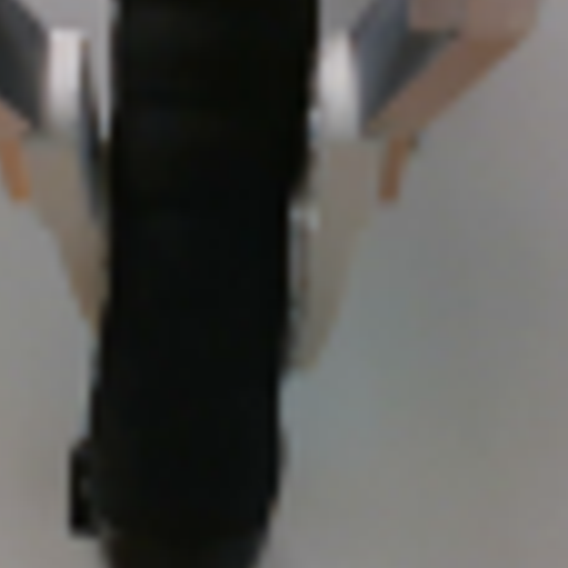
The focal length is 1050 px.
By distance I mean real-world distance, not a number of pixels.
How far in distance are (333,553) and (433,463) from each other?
0.04m

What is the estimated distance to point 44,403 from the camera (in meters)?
0.31

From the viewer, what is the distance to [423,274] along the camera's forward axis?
0.33 metres

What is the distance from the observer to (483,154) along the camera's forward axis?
0.34 metres

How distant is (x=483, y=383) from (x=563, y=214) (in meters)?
0.06

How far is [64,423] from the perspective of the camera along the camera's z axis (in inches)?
12.11

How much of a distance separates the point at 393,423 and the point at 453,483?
2.5 centimetres

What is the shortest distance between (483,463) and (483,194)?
85 mm

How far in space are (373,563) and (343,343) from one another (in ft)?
0.21

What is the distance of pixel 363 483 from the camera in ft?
1.01

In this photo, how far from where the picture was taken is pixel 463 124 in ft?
1.12

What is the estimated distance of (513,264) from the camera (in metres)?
0.33

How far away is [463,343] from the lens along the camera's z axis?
322mm

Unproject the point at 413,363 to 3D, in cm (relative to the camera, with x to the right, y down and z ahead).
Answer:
(3.9, 2.4, 31.9)

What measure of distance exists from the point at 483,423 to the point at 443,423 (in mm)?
12

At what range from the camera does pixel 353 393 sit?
0.32 m

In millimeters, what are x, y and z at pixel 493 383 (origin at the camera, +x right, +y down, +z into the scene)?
(63, 30, 320)

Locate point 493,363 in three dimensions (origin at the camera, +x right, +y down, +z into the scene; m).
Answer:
(0.063, 0.024, 0.321)
